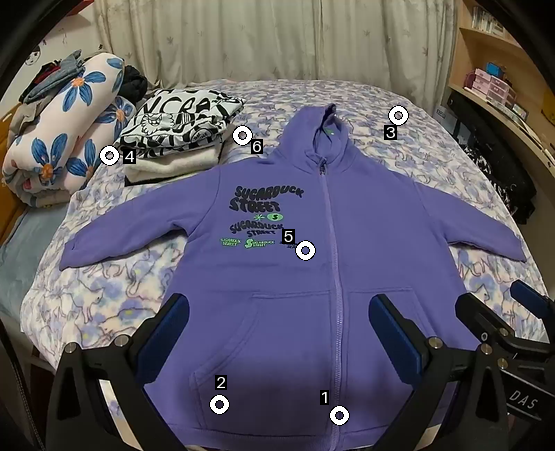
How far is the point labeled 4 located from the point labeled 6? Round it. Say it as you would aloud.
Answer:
Fifty-four centimetres.
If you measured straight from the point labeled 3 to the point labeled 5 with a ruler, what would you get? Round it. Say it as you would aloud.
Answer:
Eighty-three centimetres.
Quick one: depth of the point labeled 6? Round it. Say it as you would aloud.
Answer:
Fifty-nine centimetres.
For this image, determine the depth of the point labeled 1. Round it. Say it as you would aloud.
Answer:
Seventeen centimetres.
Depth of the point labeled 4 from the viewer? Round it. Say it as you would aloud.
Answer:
Sixty centimetres.
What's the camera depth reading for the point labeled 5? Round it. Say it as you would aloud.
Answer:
Thirty-three centimetres.
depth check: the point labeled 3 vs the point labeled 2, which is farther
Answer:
The point labeled 3.
